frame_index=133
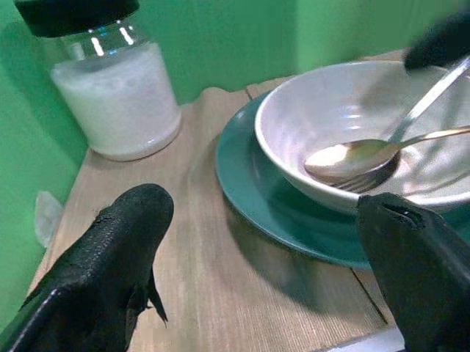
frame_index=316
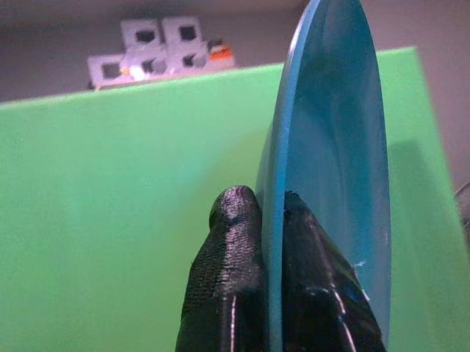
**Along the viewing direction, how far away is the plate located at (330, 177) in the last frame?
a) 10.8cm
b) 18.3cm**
b) 18.3cm

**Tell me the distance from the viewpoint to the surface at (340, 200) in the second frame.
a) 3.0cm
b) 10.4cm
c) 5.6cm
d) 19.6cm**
d) 19.6cm

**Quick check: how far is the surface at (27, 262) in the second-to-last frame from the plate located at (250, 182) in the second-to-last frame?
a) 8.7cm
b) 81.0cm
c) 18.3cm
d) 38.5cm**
c) 18.3cm

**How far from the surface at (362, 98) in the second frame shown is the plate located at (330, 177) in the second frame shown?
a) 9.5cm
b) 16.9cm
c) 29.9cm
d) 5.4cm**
d) 5.4cm

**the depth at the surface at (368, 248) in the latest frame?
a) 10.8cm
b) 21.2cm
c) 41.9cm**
b) 21.2cm

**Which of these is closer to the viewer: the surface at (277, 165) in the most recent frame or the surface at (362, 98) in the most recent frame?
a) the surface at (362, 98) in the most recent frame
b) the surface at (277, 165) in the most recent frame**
b) the surface at (277, 165) in the most recent frame

